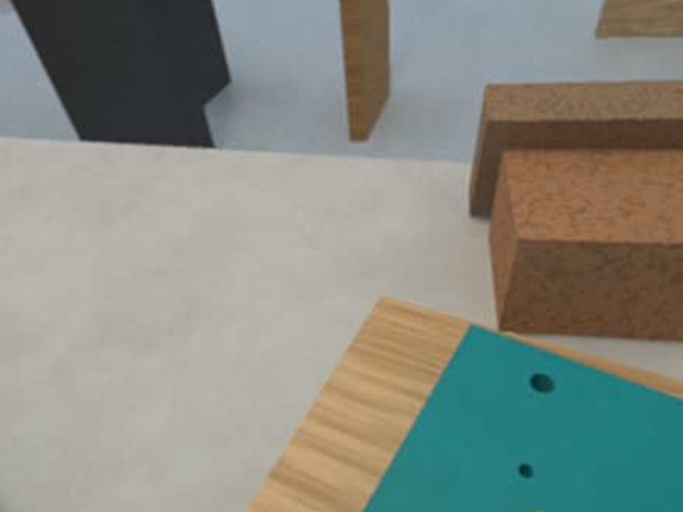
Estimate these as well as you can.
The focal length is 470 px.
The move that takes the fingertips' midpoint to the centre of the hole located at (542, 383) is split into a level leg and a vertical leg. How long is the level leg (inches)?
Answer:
about 3.3 inches
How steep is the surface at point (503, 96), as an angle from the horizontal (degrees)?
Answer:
about 20 deg
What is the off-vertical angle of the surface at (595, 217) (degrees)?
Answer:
about 90 deg
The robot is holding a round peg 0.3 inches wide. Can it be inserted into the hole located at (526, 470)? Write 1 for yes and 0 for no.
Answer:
0
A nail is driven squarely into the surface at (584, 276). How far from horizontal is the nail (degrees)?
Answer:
about 0 deg
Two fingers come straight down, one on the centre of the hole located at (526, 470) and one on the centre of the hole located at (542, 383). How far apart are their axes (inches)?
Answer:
about 1.4 inches
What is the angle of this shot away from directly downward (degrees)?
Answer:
about 51 deg
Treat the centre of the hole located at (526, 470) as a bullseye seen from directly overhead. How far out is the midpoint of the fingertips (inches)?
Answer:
about 2.1 inches
